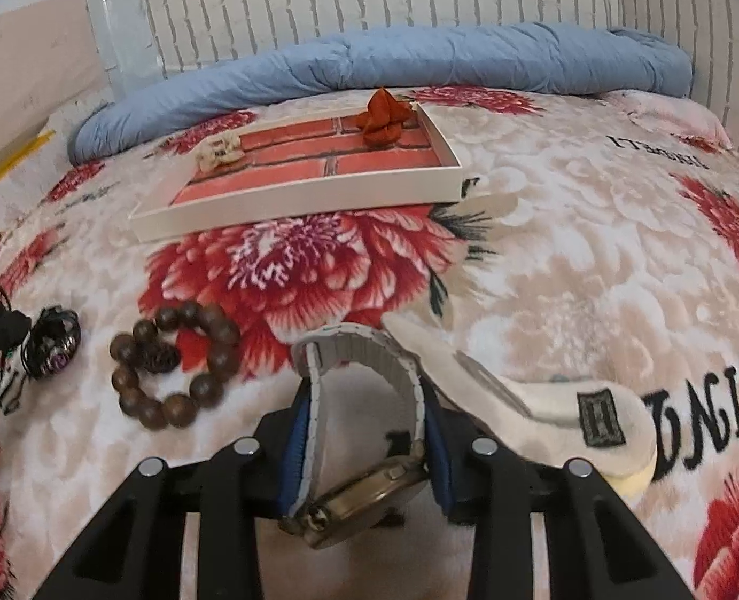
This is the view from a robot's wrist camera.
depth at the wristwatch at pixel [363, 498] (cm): 6.9
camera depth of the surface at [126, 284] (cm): 24.3
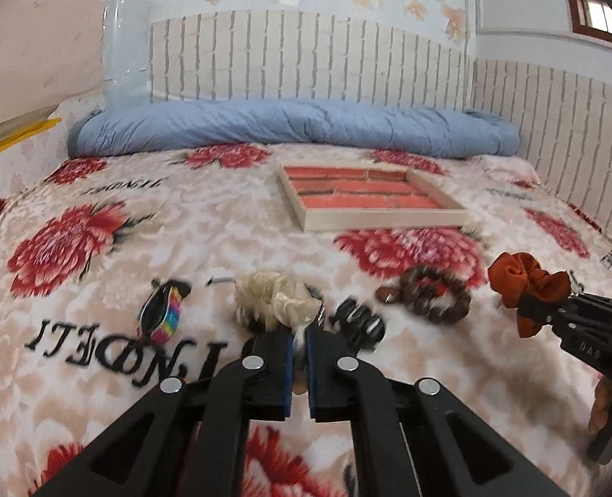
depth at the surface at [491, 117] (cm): 96.8
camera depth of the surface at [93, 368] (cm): 15.3
